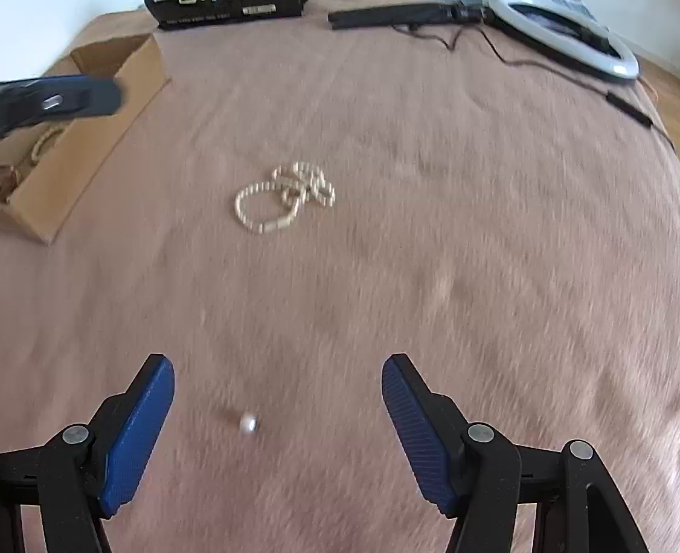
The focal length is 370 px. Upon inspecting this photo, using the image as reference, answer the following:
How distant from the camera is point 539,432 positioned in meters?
0.176

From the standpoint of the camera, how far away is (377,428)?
7.23 inches

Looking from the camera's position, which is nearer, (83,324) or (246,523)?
(246,523)

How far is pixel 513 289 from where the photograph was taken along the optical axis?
217 mm

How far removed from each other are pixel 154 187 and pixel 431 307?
0.748 ft

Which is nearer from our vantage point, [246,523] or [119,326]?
[246,523]

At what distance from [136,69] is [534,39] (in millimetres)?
466

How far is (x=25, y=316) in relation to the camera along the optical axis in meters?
0.216

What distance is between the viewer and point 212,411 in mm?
188

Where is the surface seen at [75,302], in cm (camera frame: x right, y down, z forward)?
(-19.0, 2.1, 22.1)

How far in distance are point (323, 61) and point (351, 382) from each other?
319 mm

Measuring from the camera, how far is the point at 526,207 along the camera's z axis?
0.245m

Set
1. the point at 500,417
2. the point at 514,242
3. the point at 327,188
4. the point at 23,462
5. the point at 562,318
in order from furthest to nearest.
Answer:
1. the point at 327,188
2. the point at 514,242
3. the point at 562,318
4. the point at 500,417
5. the point at 23,462

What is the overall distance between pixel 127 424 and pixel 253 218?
192 millimetres

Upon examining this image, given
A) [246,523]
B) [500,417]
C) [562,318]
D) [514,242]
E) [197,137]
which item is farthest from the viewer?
[197,137]

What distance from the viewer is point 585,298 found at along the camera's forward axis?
21.1 cm

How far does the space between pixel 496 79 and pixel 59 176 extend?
0.427 metres

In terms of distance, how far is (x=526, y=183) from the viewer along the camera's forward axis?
0.841 ft

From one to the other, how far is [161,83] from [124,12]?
1.250 feet

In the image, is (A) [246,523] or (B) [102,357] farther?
(B) [102,357]

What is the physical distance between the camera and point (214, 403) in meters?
0.190

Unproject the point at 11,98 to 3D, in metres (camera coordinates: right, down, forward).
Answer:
(-0.110, -0.062, 0.079)

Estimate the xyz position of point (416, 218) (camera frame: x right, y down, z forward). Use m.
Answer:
(0.051, -0.038, 0.242)
